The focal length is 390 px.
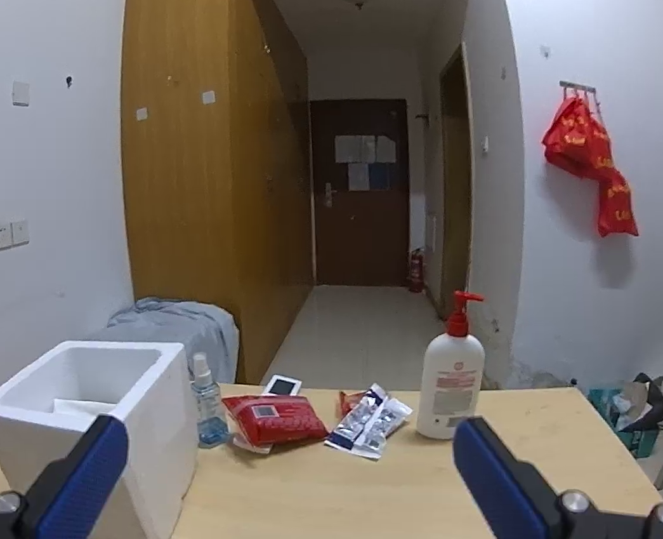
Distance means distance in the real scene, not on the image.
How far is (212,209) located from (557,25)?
1.854 meters

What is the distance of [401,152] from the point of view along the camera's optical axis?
4013 mm

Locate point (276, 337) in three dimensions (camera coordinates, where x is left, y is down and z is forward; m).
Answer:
(0.363, 0.447, 2.525)

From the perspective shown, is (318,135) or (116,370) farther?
(318,135)

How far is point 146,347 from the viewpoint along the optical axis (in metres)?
0.389

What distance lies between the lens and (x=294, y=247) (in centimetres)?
317.1

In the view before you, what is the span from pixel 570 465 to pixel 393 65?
4.247 metres

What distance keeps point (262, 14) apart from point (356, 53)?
6.537 ft

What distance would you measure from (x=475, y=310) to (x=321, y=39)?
114.24 inches

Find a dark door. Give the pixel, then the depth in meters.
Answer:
[360, 192], 4.138 meters

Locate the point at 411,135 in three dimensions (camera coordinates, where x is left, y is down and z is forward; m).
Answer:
(-0.875, -1.441, 3.959)

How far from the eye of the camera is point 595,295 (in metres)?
1.511

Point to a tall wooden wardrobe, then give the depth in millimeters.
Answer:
(195, 141), 1652 millimeters

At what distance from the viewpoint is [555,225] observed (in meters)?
1.479

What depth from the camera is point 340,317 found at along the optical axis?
3286 mm

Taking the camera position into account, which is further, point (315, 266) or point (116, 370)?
point (315, 266)

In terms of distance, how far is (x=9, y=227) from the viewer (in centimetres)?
100.3

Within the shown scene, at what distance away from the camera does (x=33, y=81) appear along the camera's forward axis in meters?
1.031

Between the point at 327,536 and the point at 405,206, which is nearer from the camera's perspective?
the point at 327,536
